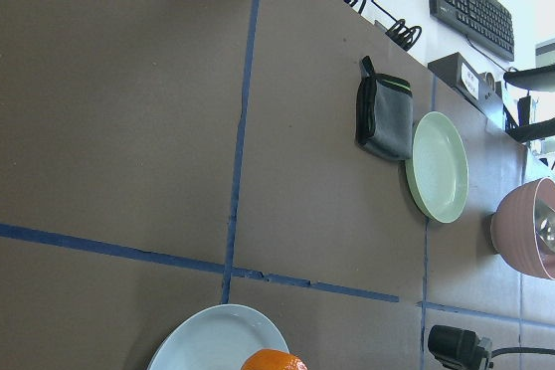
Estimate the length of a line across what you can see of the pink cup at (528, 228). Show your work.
Real span ≈ 17.4 cm
Opposite edges: (528, 183), (528, 274)
Span in the image = 274 − 183 = 91 px
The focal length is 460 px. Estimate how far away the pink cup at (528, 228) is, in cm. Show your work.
Distance = focal length × real span ÷ span in the image = 460 × 17.4 ÷ 91 = 88.0 cm
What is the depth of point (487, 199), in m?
0.928
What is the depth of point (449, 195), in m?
0.815
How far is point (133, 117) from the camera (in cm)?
43.1
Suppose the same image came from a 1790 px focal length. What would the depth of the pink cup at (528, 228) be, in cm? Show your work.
Distance = focal length × real span ÷ span in the image = 1790 × 17.4 ÷ 91 = 342.3 cm
